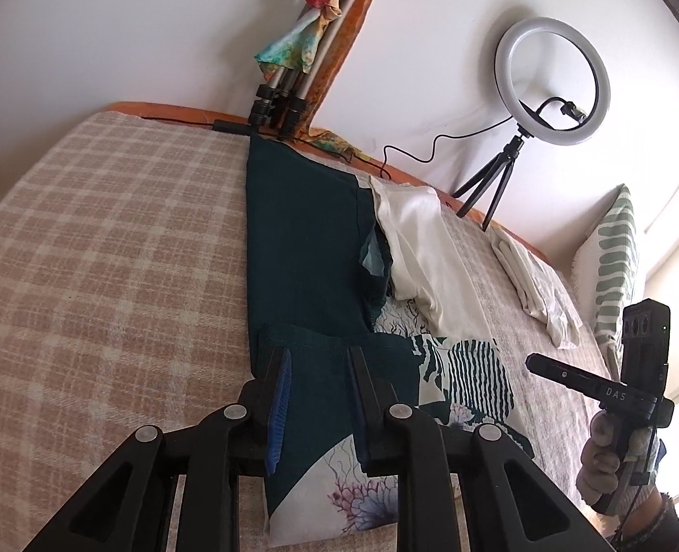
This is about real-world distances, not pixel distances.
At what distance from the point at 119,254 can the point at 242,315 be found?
11.0cm

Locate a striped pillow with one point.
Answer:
[616,258]

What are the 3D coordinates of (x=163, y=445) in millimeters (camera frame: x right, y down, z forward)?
(-48, 47, 61)

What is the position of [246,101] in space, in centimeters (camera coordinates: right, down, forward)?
(-14.7, -28.5, 40.2)

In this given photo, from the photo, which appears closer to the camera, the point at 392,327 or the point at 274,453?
the point at 274,453

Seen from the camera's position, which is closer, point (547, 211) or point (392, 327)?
point (392, 327)

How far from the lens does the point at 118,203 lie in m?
0.207

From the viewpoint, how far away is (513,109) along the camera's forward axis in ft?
1.302

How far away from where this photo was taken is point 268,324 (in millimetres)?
199

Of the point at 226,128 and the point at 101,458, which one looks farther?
the point at 226,128

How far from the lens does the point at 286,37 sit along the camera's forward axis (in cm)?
27.9

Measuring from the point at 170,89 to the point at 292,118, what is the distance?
0.220 meters

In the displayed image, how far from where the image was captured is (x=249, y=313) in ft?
0.655

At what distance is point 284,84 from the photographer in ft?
1.156

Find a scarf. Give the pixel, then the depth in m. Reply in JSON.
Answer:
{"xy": [304, 56], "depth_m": 0.306}

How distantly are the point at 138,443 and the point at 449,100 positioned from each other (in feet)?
1.896

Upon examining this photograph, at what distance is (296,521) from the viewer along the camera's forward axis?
12.3cm

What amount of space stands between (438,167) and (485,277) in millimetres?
265

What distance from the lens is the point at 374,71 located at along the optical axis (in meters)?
0.388

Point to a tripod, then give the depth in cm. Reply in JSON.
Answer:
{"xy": [513, 149], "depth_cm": 44.9}
